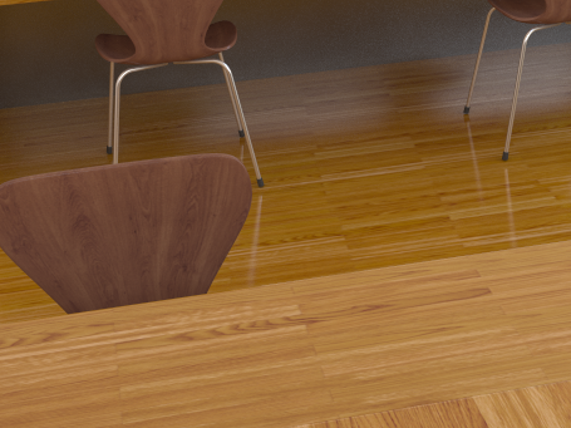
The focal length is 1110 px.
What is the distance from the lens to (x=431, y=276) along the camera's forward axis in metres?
1.51

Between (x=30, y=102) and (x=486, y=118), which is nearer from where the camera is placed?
(x=486, y=118)

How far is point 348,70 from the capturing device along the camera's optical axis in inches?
154

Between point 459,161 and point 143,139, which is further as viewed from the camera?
point 143,139

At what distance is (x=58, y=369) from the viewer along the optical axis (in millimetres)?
1371

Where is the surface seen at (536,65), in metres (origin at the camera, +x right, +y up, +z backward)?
(0.87, 0.51, -3.86)

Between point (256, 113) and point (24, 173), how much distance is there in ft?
2.52

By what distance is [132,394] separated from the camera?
4.32 ft

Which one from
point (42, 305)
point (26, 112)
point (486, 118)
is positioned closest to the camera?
point (42, 305)

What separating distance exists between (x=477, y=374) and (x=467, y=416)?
2.22 feet

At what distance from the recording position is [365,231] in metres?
2.88

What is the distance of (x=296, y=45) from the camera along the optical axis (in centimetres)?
387

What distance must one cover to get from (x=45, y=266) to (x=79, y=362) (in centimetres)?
35

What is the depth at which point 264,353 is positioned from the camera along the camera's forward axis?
1.37m

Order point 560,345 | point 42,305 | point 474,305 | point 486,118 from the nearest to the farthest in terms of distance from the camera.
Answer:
1. point 560,345
2. point 474,305
3. point 42,305
4. point 486,118

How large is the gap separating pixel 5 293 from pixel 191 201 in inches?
46.0

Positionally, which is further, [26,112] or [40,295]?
[26,112]

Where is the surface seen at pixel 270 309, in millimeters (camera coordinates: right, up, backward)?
(-20, -126, -1461)

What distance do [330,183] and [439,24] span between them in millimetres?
1062

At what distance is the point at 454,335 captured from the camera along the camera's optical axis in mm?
1380

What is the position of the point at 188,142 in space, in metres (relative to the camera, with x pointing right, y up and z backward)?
(-0.30, 0.22, -3.45)

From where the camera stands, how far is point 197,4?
2901mm

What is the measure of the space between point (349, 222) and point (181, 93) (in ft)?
3.66
